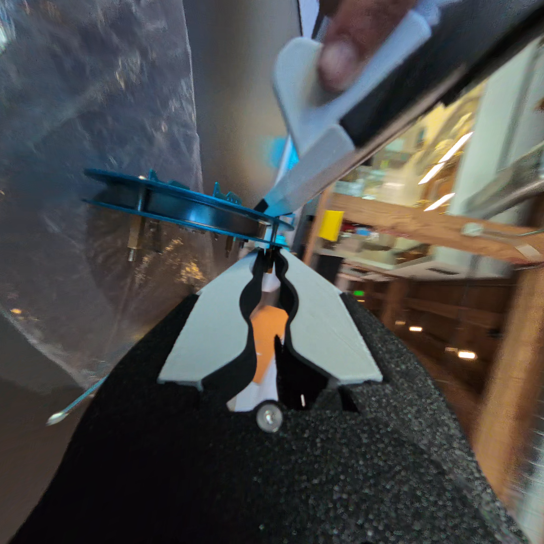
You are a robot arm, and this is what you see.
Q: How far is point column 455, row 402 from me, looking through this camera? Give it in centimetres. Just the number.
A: 343.1
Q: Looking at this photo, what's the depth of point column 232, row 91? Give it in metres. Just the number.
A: 0.240
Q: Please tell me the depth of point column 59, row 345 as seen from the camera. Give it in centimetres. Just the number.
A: 14.4
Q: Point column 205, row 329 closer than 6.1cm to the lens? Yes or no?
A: No
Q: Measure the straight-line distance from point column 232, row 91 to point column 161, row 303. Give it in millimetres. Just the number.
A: 232
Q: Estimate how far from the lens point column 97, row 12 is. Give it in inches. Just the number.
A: 4.6
